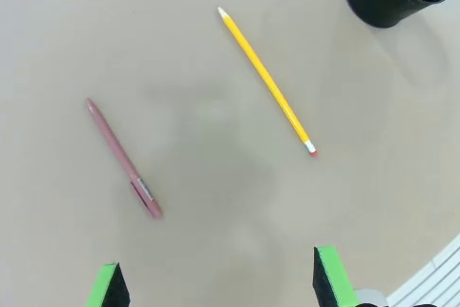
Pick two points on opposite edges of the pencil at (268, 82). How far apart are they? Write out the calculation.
True span ≈ 18.5 cm
Endpoints: (219, 6), (316, 154)
Span in pixels = sqrt((316 - 219)^2 + (154 - 6)^2) = 177 px
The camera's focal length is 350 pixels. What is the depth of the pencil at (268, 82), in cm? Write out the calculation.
Depth = focal length * true span / span in pixels = 350 * 18.5 / 177 = 36.6 cm
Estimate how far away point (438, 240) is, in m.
0.37
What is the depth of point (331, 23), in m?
0.34
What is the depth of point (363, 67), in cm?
35.0
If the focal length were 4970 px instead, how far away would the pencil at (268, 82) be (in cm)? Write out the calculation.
Depth = focal length * true span / span in pixels = 4970 * 18.5 / 177 = 519.5 cm
